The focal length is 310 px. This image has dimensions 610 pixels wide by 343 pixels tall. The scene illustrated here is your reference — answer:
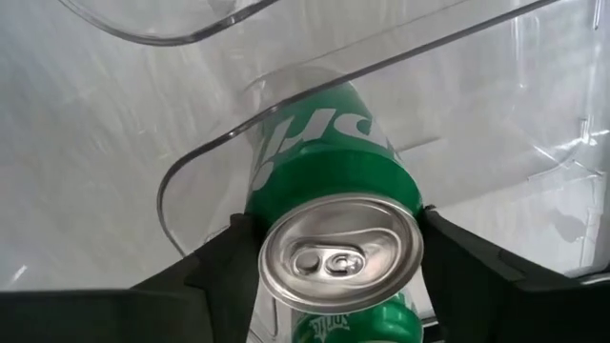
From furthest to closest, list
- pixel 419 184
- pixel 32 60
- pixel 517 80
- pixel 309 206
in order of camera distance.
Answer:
pixel 419 184
pixel 517 80
pixel 32 60
pixel 309 206

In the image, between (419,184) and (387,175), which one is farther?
(419,184)

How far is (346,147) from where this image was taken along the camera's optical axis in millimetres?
98

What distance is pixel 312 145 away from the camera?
0.334 feet

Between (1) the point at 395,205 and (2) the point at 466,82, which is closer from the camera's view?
(1) the point at 395,205

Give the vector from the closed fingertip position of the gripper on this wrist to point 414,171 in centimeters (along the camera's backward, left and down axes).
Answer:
(-12.2, -6.6, -2.0)

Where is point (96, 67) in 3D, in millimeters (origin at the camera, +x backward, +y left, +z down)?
(-177, 124, -61)

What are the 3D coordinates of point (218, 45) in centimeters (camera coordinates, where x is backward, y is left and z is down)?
(-17.7, 5.3, -7.3)

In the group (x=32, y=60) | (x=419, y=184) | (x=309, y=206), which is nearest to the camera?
(x=309, y=206)

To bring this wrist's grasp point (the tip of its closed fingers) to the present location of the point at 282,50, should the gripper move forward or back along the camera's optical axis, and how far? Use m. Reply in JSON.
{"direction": "forward", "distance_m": 0.071}

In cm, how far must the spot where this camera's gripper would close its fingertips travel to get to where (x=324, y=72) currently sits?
11.2

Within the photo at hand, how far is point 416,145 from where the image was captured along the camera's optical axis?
220 millimetres

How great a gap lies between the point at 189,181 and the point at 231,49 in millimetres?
98

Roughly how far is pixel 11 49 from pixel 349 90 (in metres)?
0.190

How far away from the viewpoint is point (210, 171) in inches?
8.63

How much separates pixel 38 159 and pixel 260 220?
0.197 metres

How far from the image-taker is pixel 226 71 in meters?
0.184

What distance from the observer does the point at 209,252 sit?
7.5 cm

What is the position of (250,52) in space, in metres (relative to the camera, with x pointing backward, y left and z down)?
(-0.180, 0.035, -0.069)

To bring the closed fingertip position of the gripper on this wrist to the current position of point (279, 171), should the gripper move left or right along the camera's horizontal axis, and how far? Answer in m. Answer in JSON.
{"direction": "left", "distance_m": 0.021}

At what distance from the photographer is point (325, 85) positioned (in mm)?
193

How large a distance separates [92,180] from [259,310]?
19.0 cm

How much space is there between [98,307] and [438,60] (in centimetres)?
20.4

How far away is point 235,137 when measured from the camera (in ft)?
0.679

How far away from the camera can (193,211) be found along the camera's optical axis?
0.773 feet

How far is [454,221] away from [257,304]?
0.198 meters

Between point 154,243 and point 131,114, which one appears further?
point 154,243
